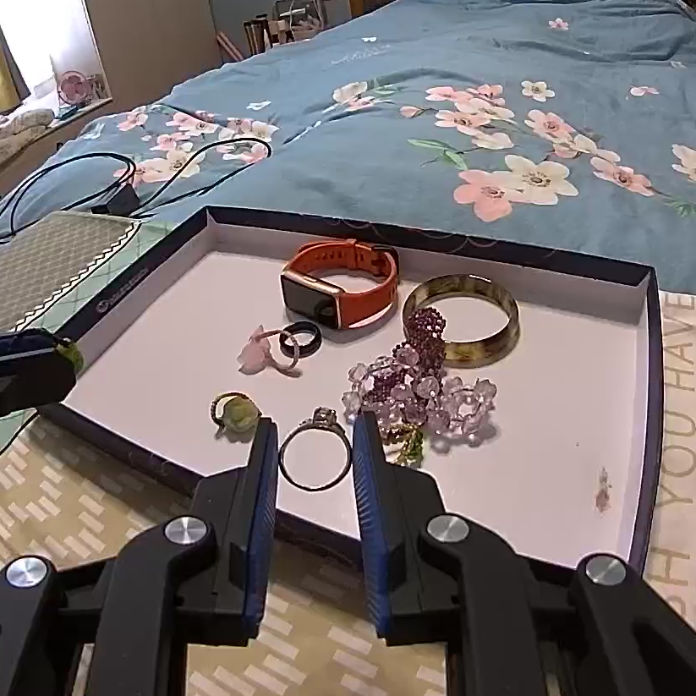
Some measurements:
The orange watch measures 6 centimeters across.
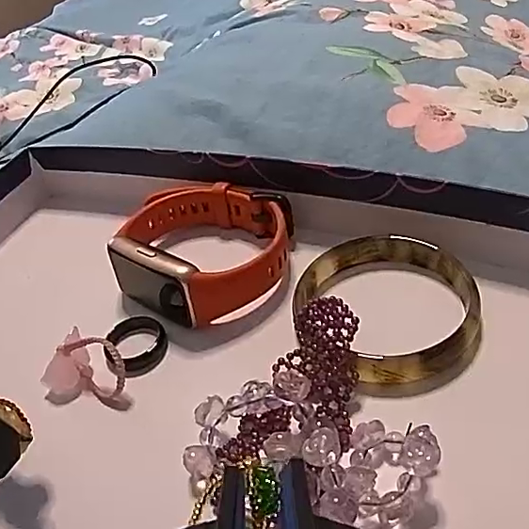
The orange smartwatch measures 7 centimeters across.
